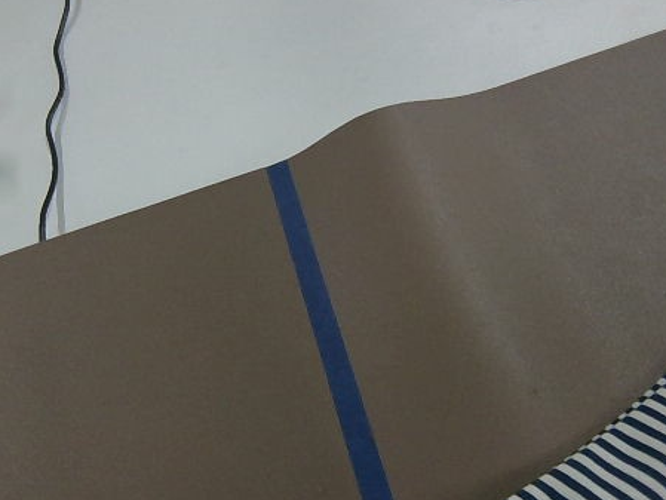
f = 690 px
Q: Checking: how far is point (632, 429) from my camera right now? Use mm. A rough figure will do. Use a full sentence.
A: Measured from the camera, point (632, 429) is 219 mm away.
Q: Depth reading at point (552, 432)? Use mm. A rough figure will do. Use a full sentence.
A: By my estimate, point (552, 432) is 229 mm from the camera.
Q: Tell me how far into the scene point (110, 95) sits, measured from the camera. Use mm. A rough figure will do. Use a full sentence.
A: In camera coordinates, point (110, 95) has a depth of 511 mm.
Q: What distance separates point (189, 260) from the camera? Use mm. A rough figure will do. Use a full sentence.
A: Point (189, 260) sits 293 mm from the camera.
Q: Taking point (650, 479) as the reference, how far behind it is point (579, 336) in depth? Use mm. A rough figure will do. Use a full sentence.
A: The depth gap between point (650, 479) and the farther point (579, 336) is 37 mm.
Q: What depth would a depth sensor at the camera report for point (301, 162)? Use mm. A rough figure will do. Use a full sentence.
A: The depth of point (301, 162) is 307 mm.
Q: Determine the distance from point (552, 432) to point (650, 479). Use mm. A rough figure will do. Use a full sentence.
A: The direct distance between point (552, 432) and point (650, 479) works out to 33 mm.
